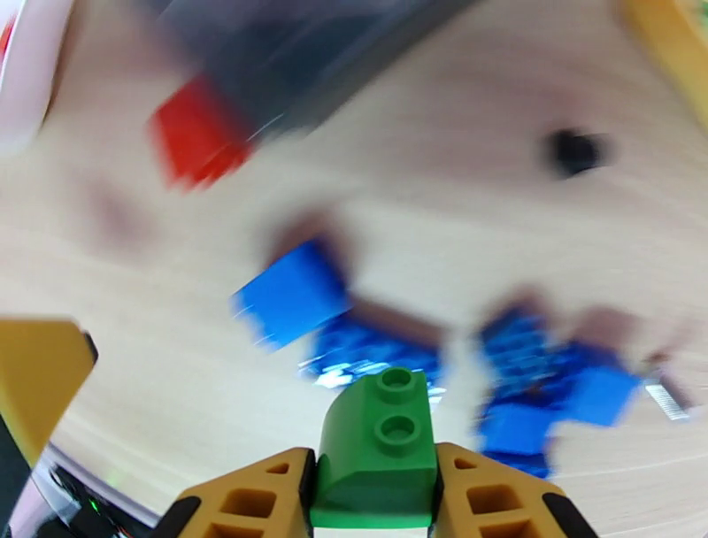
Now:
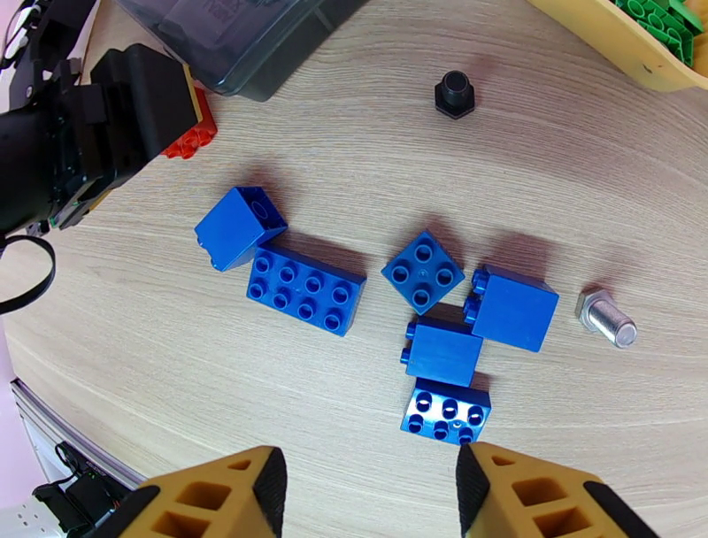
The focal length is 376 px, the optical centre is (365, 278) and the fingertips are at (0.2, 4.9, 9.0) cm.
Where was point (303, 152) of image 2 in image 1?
[374, 196]
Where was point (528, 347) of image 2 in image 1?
[600, 423]
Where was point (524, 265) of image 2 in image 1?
[603, 336]
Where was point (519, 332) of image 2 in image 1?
[595, 410]
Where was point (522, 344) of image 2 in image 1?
[595, 421]
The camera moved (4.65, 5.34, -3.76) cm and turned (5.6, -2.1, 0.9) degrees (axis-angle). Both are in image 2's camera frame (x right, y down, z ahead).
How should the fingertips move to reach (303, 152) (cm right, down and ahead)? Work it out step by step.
Same point in image 1: (374, 196)
Lens distortion: small
With the camera's turn undone = (374, 196) rotated by (-5.6, 2.1, -0.9) degrees = (387, 233)
Parallax in x = 387 - 303 = 84 px
Pixels from centre = 387 - 365 = 22 px
Depth = (focal length * move right - pixels from centre * move ahead) / parallax = (376 * 4.65 - 22 * (-3.76)) / 84 = (1748.4 - (-82.72)) / 84 = 1831.12 / 84 = 21.8 cm
Right of the camera: about -3.8 cm
Down from the camera: about -7.7 cm
From the fingertips = (right, down, depth) - fingertips = (-3.8, -7.7, 21.8) - (0.2, 4.9, 9.0) = (-4.0, -12.6, 12.8) cm
Between the fingers? no
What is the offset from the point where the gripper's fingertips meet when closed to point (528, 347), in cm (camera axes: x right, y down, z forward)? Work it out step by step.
Same point in image 1: (600, 423)
Lens distortion: too large to triangulate
Depth by eye: about 17.3 cm
Right of the camera: about 8.2 cm
Down from the camera: about 3.4 cm
From the fingertips = (right, down, depth) - fingertips = (8.2, 3.4, 17.3) - (0.2, 4.9, 9.0) = (8.0, -1.5, 8.3) cm
Between the fingers? no
